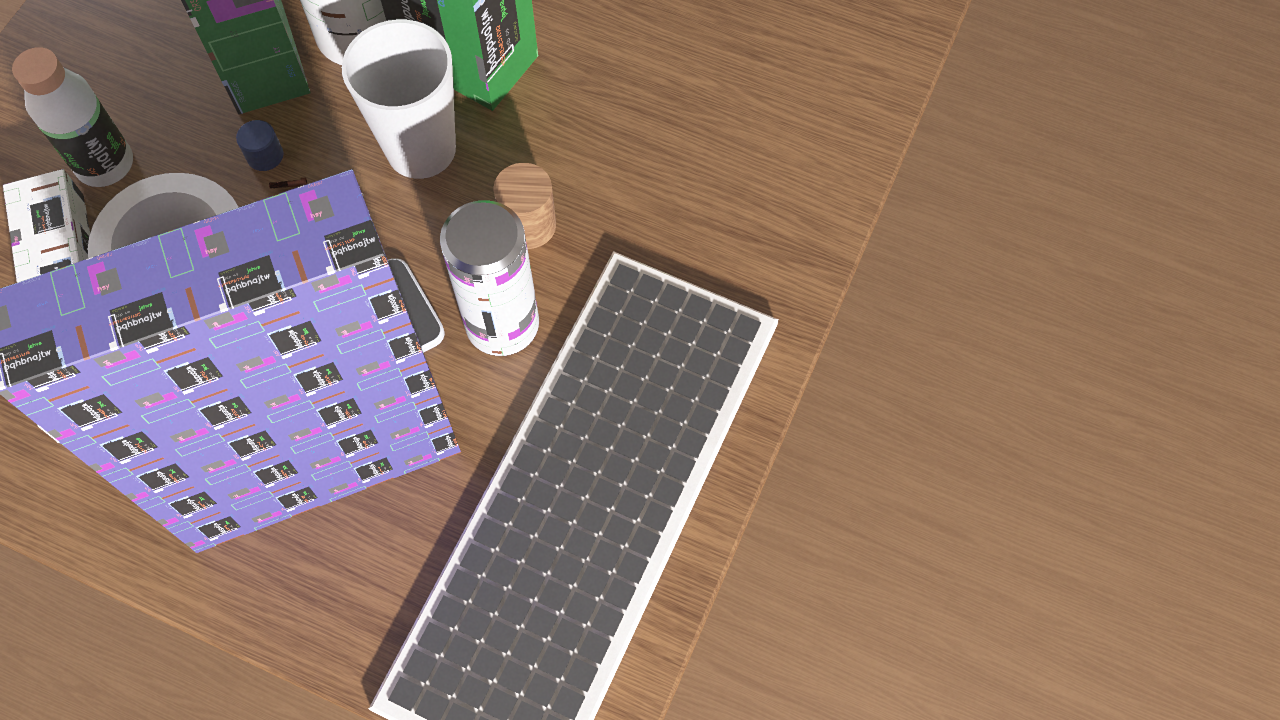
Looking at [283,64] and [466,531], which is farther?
[283,64]

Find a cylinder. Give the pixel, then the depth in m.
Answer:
(259, 145), 0.941 m

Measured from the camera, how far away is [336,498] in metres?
0.859

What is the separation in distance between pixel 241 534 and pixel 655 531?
10.91 inches

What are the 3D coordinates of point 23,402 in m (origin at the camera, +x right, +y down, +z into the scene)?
(-0.291, 0.020, 0.600)

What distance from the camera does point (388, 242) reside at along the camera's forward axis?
3.088ft

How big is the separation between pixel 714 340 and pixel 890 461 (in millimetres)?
953

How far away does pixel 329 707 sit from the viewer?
5.406ft

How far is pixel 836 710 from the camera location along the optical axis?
5.404 ft

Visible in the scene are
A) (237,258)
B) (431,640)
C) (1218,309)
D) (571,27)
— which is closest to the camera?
(237,258)

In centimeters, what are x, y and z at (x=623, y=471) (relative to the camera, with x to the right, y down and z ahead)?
(-1.1, 7.5, 85.3)

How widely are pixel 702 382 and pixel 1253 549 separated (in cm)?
119.2

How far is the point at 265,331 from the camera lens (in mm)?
630

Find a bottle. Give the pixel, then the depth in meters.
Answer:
[72,118], 0.885 meters

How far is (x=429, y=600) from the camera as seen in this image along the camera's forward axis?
82.1 centimetres

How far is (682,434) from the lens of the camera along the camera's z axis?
0.866 meters

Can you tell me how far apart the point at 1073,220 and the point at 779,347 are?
119.0 centimetres

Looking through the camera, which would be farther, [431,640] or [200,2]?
[200,2]

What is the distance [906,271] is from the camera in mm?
1902
